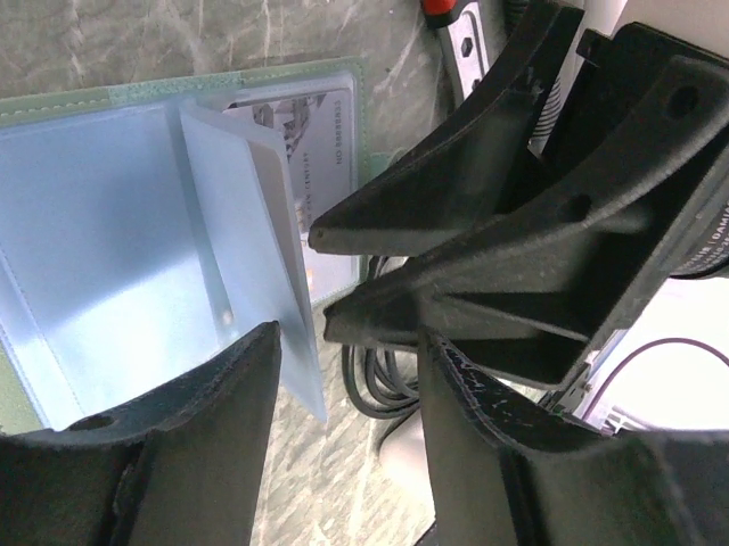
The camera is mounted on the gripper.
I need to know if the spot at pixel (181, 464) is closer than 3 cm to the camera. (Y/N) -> N
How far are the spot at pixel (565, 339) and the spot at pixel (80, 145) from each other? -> Around 16 cm
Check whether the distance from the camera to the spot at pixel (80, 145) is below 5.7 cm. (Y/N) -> N
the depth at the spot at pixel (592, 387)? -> Around 68 cm
